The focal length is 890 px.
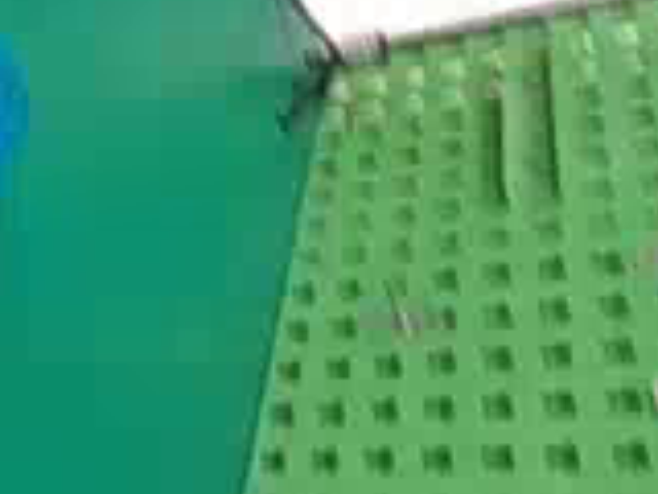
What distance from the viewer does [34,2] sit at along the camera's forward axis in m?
0.597

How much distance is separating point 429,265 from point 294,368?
0.576ft

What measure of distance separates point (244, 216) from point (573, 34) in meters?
0.491

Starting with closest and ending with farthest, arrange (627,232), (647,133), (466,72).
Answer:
(627,232), (647,133), (466,72)

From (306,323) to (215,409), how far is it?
17.8 centimetres

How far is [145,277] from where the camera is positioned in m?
0.694

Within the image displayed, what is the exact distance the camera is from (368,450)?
81.3 cm

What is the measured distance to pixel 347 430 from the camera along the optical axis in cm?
83.3

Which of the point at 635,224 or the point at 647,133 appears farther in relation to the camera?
the point at 647,133

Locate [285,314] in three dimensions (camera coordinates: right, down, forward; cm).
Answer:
(-4.9, 7.1, 95.2)

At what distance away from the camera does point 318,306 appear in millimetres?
949

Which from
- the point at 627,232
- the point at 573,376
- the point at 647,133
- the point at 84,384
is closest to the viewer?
the point at 84,384

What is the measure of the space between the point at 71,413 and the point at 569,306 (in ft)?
1.560

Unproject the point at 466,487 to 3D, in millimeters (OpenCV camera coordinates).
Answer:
(108, 196, 763)

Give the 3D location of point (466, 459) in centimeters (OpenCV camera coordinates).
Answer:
(11.1, 17.6, 78.0)

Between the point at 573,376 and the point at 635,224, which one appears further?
the point at 635,224

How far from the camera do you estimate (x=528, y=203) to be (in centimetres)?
95.6

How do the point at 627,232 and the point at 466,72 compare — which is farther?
the point at 466,72

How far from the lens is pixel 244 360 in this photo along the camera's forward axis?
86.0 cm

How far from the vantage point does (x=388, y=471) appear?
31.22 inches

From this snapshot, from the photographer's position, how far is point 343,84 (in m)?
1.209

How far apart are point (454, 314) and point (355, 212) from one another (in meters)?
0.198

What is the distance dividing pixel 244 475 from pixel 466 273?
29.5cm
